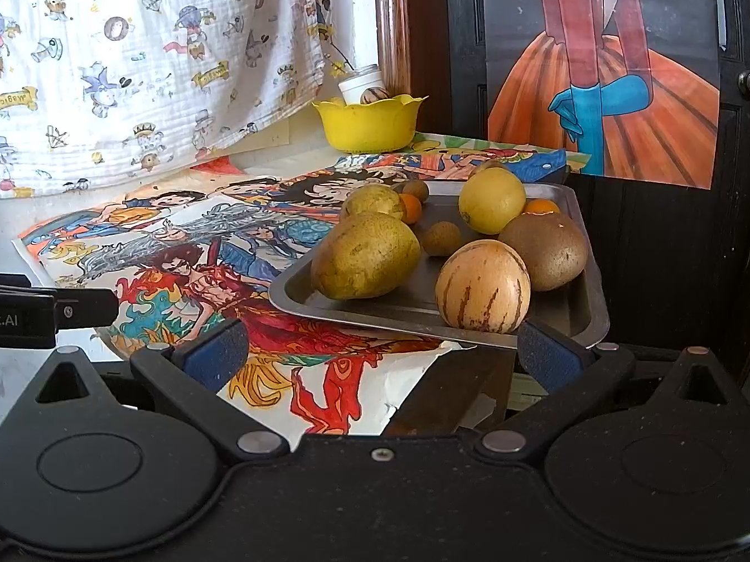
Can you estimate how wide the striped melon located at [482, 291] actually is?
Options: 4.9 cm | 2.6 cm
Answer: 4.9 cm
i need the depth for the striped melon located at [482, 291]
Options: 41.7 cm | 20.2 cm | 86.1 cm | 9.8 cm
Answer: 20.2 cm
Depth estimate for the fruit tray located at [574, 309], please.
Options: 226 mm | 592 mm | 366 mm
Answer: 226 mm
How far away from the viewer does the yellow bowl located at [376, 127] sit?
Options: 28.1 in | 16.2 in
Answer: 28.1 in
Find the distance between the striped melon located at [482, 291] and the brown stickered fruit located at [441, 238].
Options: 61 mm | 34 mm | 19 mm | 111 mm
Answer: 111 mm
